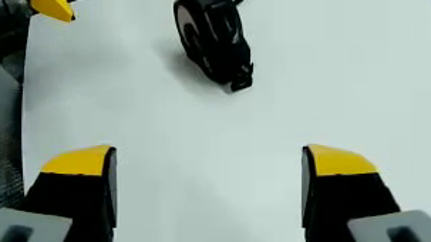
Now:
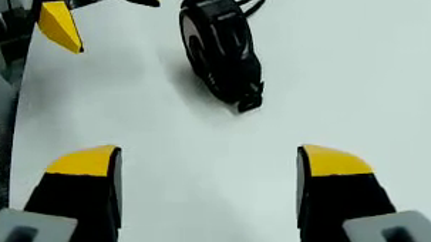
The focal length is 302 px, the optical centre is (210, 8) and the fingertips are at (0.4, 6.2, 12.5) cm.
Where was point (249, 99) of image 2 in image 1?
[241, 79]
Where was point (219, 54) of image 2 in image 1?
[213, 40]
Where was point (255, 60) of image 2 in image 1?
[244, 44]
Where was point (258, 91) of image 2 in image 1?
[248, 72]
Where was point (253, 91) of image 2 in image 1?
[244, 72]
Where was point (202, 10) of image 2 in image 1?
[196, 0]
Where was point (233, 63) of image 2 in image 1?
[226, 47]
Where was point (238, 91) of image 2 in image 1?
[230, 72]
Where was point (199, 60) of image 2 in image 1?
[194, 45]
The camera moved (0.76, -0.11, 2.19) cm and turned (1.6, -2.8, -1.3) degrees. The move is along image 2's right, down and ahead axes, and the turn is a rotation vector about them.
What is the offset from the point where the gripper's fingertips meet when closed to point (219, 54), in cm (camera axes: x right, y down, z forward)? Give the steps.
Match in image 1: (213, 40)
Lens distortion: small
With the camera's turn undone = (213, 40) rotated by (-1.6, 2.8, 1.3) degrees = (227, 49)
Shift in x = 227 - 219 = 8 px, too small to triangulate
Depth by eye ≈ 24.1 cm
Right of the camera = (x - centre x) × depth / focal length = (219 - 210) × 24.1 / 302 = 0.7 cm
Down from the camera = (y - centre y) × depth / focal length = (54 - 8) × 24.1 / 302 = 3.7 cm
Offset = (right, down, depth) - fingertips = (0.7, 3.7, 24.1) - (0.4, 6.2, 12.5) = (0.3, -2.5, 11.6) cm
Between the fingers? no
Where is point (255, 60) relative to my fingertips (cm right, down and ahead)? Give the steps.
Match in image 1: (244, 44)
Lens distortion: small
With the camera's turn undone = (244, 44) rotated by (-1.6, 2.8, 1.3) degrees = (258, 54)
Shift in y = 54 - 60 = -6 px, too small to triangulate
Depth by eye ≈ 24.9 cm
Right of the camera = (x - centre x) × depth / focal length = (255 - 210) × 24.9 / 302 = 3.7 cm
Down from the camera = (y - centre y) × depth / focal length = (60 - 8) × 24.9 / 302 = 4.3 cm
Offset = (right, down, depth) - fingertips = (3.7, 4.3, 24.9) - (0.4, 6.2, 12.5) = (3.3, -1.9, 12.4) cm
Between the fingers? no
